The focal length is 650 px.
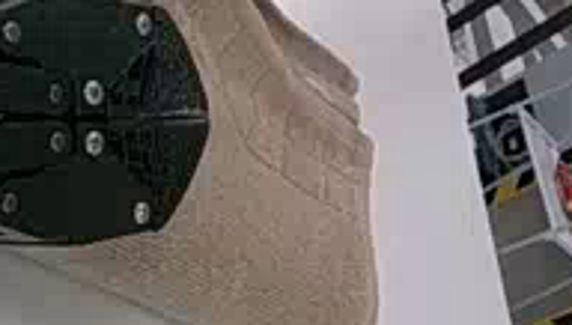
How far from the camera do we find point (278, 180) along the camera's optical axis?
327mm

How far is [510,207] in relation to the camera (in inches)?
96.78

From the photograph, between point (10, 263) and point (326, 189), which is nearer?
point (10, 263)

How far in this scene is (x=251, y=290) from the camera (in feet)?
0.949

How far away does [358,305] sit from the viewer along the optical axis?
322 millimetres

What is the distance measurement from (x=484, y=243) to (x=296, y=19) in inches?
10.18

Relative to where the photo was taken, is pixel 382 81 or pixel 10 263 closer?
pixel 10 263

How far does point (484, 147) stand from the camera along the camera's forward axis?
8.907 ft

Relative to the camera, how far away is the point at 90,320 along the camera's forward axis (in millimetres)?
285

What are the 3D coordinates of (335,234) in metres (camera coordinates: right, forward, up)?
(0.026, 0.338, -0.037)

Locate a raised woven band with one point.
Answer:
(257, 93)

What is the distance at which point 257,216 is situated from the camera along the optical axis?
305 millimetres

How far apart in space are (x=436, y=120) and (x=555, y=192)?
1.606 m

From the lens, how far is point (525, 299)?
7.193 ft

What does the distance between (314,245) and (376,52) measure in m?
0.321

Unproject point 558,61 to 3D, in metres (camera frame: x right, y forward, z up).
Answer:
(1.164, 2.599, 0.432)

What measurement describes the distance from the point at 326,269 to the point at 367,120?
0.227m
